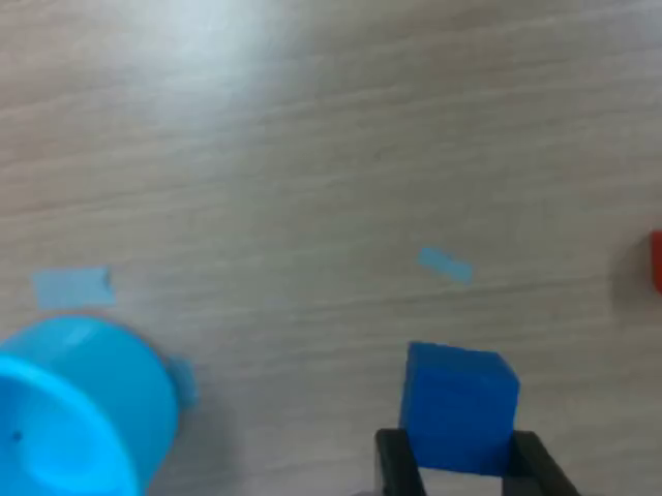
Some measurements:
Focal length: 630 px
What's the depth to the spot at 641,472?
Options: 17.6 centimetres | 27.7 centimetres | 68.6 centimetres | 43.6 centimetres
27.7 centimetres
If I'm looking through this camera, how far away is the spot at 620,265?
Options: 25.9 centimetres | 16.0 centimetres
25.9 centimetres
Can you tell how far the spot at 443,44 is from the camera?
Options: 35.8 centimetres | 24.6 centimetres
24.6 centimetres
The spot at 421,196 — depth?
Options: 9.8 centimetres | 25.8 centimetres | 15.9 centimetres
25.8 centimetres
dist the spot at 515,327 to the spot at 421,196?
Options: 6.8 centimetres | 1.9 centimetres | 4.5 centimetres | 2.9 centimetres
6.8 centimetres
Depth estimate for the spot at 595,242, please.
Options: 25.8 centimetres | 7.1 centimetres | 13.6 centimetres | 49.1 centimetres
25.8 centimetres
